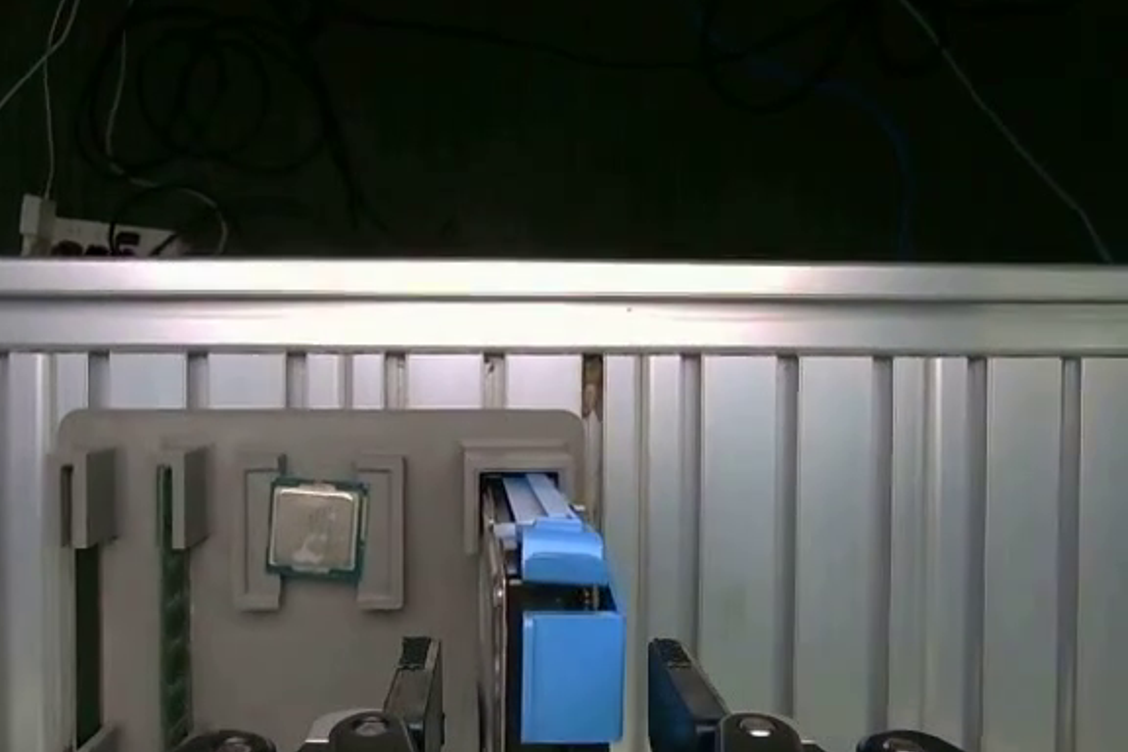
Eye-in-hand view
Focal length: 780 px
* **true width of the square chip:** 0.034 meters
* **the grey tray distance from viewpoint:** 0.302 meters
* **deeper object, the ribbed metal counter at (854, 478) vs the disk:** the ribbed metal counter
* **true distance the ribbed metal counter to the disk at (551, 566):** 0.203 meters
